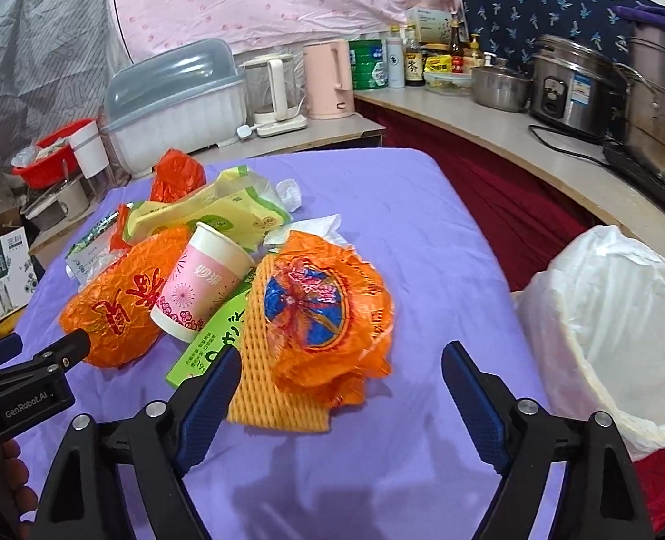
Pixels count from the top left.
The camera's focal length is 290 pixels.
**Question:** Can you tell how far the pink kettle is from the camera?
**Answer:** About 0.705 meters.

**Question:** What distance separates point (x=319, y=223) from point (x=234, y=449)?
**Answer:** About 0.204 meters.

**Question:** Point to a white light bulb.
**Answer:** Not found.

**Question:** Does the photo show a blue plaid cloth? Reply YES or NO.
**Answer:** NO.

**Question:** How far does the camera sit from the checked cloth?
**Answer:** Not in the image.

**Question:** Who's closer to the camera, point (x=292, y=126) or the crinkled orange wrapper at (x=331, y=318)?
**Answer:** The crinkled orange wrapper at (x=331, y=318).

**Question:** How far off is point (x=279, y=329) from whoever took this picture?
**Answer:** About 0.167 meters.

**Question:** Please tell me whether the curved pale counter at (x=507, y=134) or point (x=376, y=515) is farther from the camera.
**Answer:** The curved pale counter at (x=507, y=134).

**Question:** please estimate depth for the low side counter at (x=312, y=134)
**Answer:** About 0.689 meters.

